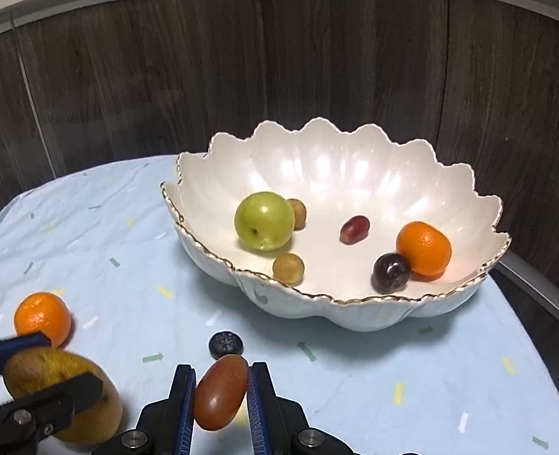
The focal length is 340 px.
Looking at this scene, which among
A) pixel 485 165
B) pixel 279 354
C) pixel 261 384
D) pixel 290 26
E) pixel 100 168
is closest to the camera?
pixel 261 384

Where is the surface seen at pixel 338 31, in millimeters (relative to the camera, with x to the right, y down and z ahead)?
(106, -316, 475)

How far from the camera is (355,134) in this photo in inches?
14.91

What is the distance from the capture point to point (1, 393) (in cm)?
15.5

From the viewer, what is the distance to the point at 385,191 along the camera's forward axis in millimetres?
354

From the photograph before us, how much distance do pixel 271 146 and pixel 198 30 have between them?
0.334m

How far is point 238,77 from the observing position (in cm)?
62.5

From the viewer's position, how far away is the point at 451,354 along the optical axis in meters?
0.202

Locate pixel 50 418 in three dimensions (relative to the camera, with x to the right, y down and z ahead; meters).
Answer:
(-0.083, 0.068, 0.088)

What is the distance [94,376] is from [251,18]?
664 mm

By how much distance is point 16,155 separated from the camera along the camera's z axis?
41.2 cm

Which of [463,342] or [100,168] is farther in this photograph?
[100,168]

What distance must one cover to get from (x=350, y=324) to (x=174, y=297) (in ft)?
0.449

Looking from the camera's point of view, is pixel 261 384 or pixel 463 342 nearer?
pixel 261 384

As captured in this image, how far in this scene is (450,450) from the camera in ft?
0.480

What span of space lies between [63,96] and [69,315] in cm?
40.2

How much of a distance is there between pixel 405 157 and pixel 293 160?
12.6 cm

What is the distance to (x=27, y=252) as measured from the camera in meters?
0.284

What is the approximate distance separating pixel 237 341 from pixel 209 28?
56.0 centimetres

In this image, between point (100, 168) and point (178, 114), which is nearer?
point (100, 168)

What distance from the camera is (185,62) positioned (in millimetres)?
542

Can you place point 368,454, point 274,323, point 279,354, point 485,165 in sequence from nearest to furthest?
point 368,454, point 279,354, point 274,323, point 485,165

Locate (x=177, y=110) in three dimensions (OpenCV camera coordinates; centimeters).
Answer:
(-17.6, -21.9, 57.7)
